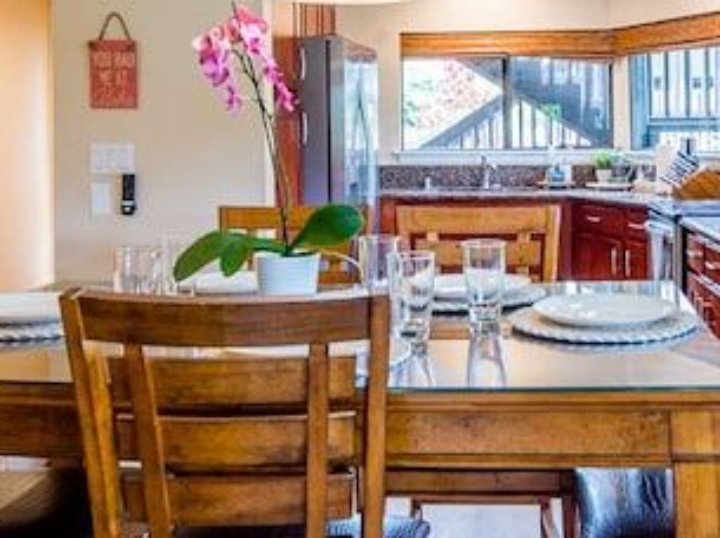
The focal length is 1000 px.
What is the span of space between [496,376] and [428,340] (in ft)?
0.91

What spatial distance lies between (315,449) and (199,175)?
252 cm

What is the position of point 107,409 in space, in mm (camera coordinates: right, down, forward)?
(-322, 178, 1257)

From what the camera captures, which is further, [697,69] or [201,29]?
[697,69]

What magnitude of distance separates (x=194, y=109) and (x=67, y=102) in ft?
1.54

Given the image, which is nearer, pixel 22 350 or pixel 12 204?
pixel 22 350

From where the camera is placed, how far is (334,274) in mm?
2607

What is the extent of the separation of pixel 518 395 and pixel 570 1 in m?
5.37

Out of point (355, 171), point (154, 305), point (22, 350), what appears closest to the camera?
point (154, 305)

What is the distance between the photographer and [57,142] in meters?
3.59

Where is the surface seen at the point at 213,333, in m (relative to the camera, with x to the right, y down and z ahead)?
(-0.17, 0.07, 1.13)

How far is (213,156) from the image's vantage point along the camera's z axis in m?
3.60

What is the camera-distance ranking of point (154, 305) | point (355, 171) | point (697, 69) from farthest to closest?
point (697, 69), point (355, 171), point (154, 305)

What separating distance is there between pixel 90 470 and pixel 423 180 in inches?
209

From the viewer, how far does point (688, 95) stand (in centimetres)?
602

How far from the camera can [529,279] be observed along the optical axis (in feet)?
7.99

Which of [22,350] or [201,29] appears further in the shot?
[201,29]

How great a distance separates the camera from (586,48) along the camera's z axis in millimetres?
6325

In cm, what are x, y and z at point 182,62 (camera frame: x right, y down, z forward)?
(-64, -75, 356)

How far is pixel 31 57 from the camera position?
634cm

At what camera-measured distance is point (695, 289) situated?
3.94 metres

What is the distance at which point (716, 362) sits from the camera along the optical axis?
60.8 inches

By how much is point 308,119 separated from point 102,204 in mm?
938
